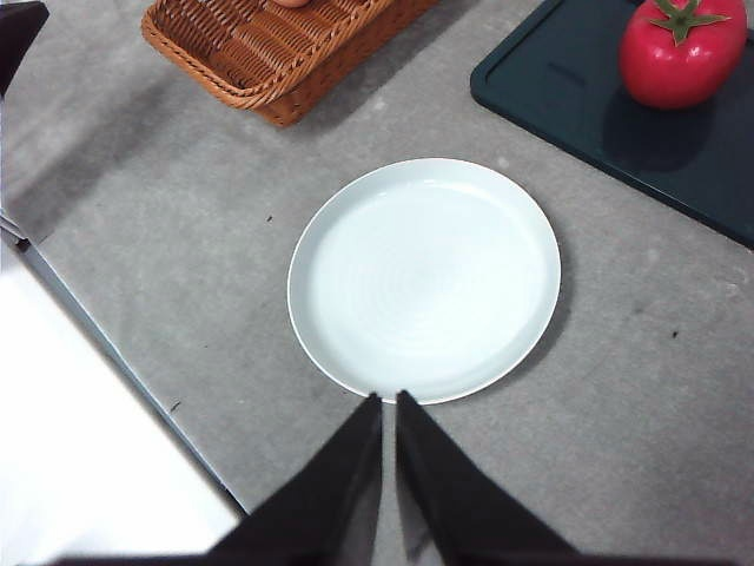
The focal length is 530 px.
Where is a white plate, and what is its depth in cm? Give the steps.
Location: (425, 278)
Endpoints: (288, 281), (560, 281)
Apparent span = 560 - 288 = 272 px
Real span ~ 18.4 cm
Depth = focal length * real span / apparent span = 530 * 18.4 / 272 = 35.9 cm
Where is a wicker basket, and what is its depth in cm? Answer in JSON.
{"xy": [277, 43], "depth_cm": 50.7}
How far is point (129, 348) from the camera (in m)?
0.401
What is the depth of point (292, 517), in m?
0.074
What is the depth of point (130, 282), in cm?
42.9
